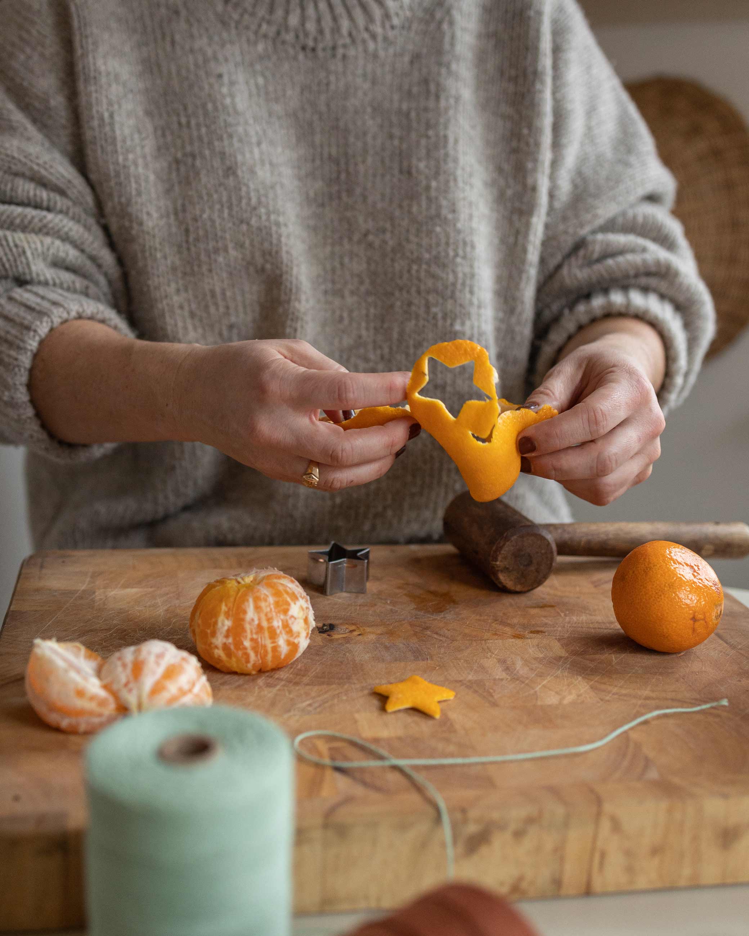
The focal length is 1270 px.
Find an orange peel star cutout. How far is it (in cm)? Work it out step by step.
Position in the image: (474, 422)
Opposite edges: (433, 345), (509, 487)
Apparent size = sqrt((509 - 433)**2 + (487 - 345)**2) = 161 px
Actual size ~ 8.8 cm
Distance = focal length * actual size / apparent size = 1270 * 8.8 / 161 = 69.4 cm
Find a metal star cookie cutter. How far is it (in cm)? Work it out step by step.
Position in the image: (339, 569)
Opposite edges: (307, 565), (368, 572)
Apparent size = sqrt((368 - 307)**2 + (572 - 565)**2) = 61 px
Actual size ~ 3.6 cm
Distance = focal length * actual size / apparent size = 1270 * 3.6 / 61 = 75.0 cm
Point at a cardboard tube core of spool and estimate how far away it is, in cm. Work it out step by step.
Position in the image: (188, 749)
Opposite edges: (158, 752), (220, 746)
Apparent size = sqrt((220 - 158)**2 + (752 - 746)**2) = 62 px
Actual size ~ 2.2 cm
Distance = focal length * actual size / apparent size = 1270 * 2.2 / 62 = 45.1 cm
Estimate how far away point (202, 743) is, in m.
0.459
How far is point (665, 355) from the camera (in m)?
0.880
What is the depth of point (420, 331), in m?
0.879
